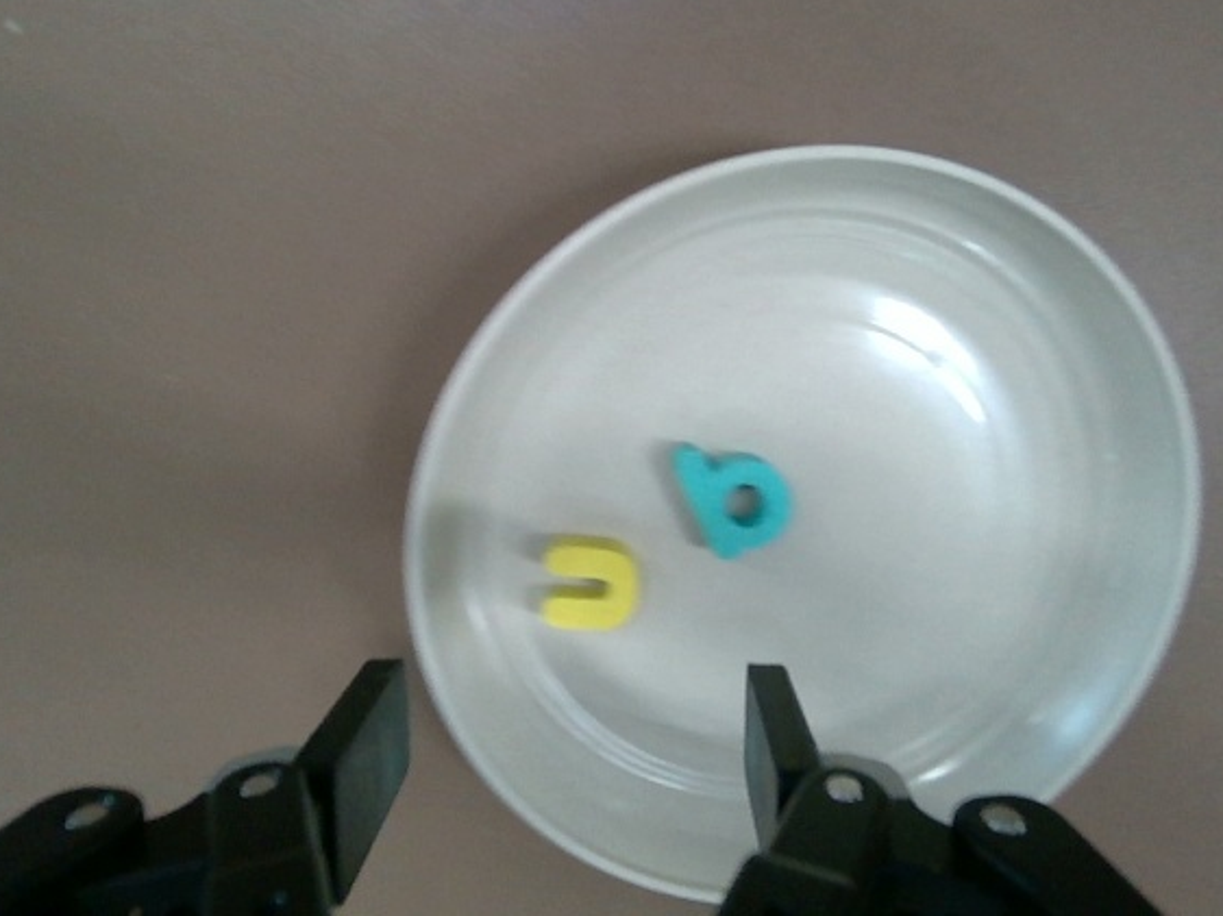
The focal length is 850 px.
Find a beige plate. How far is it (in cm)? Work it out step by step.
Location: (980, 527)
Edges: (411, 623), (1184, 390)
Size in the image = √((1184 − 411)² + (623 − 390)²) = 807 px
Physical size ≈ 19.7 cm
Distance = focal length × physical size ÷ size in the image = 850 × 19.7 ÷ 807 = 20.7 cm
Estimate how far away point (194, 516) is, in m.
0.21
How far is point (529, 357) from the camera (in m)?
0.20
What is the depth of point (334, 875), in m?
0.12
